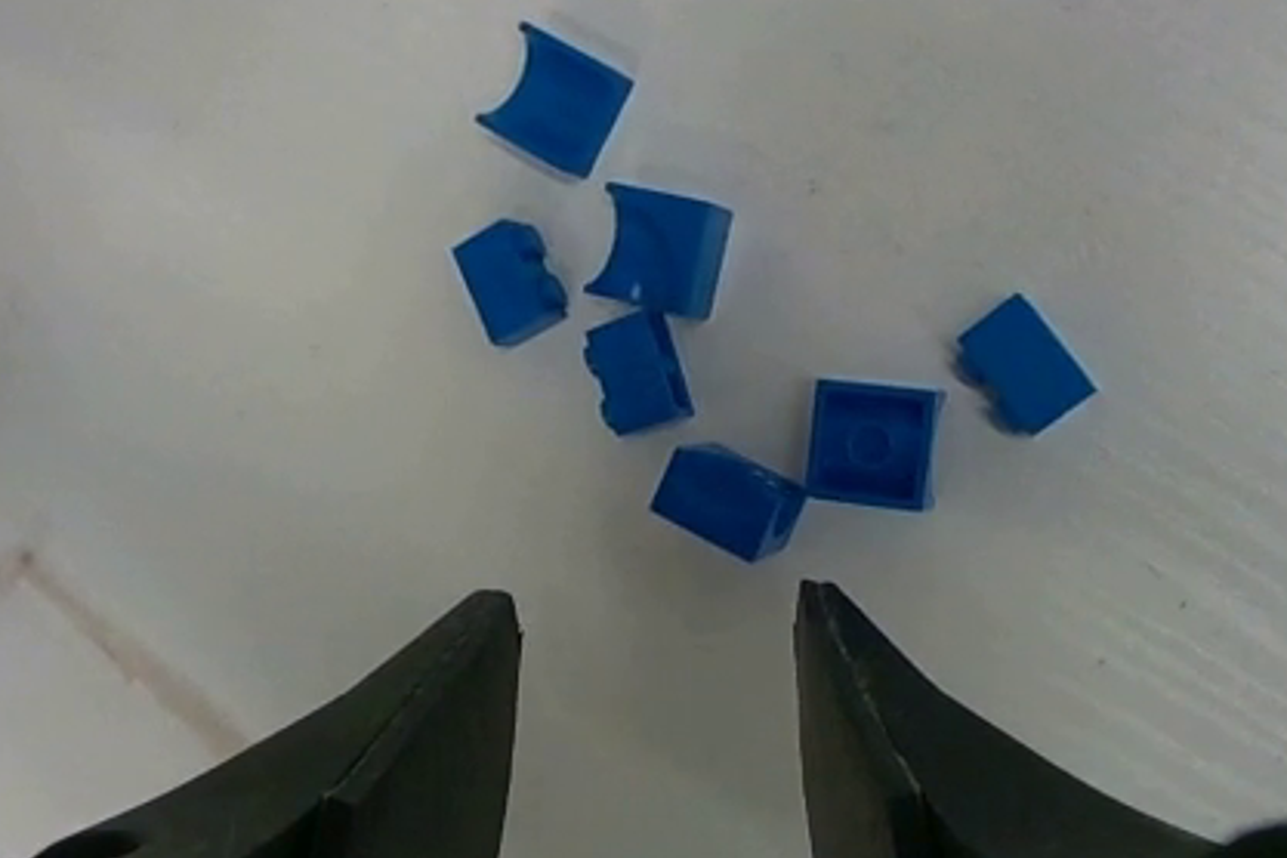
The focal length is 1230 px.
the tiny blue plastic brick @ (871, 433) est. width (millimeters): 15
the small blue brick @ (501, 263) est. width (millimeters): 11
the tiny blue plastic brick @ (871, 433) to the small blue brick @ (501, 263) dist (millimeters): 59
